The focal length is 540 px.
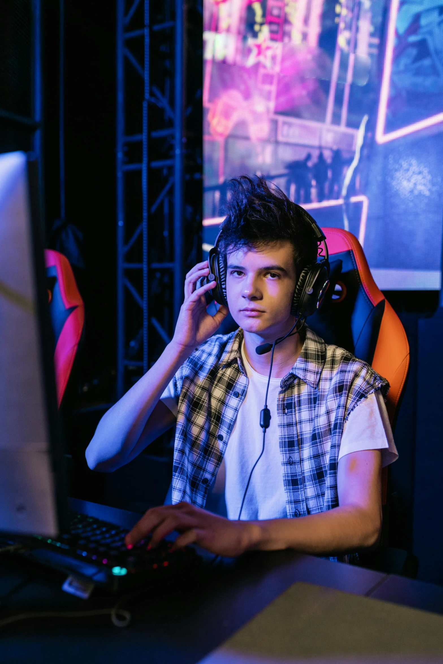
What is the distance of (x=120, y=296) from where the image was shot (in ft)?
11.0

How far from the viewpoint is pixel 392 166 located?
229 centimetres

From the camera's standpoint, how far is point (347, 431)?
1070mm

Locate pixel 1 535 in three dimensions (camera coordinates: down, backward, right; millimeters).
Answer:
(280, -739, -303)

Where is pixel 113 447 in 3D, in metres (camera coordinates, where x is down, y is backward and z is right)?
(0.26, -1.18, -0.24)

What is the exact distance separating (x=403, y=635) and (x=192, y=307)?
2.70ft

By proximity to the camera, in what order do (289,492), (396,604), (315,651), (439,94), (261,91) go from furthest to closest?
(261,91) > (439,94) > (289,492) > (396,604) > (315,651)

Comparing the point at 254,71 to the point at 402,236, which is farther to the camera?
the point at 254,71

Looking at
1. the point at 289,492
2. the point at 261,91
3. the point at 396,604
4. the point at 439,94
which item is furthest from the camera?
the point at 261,91

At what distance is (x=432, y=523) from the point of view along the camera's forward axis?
1828 mm

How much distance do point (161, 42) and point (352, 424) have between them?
306cm

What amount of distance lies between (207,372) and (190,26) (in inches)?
105

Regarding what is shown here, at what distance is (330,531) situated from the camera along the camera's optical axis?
82cm

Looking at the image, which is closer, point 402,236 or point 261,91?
point 402,236

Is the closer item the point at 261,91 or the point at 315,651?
the point at 315,651

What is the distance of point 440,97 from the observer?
2180mm

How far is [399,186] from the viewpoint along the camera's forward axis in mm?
2275

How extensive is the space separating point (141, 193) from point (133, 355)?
1.09 meters

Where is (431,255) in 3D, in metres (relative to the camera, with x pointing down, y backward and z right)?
(-0.32, -2.23, 0.88)

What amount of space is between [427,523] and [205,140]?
2.26 m

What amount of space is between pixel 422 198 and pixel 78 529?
1992 millimetres

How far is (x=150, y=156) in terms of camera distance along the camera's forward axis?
3.19 meters

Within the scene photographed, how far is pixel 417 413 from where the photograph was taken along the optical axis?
184 centimetres
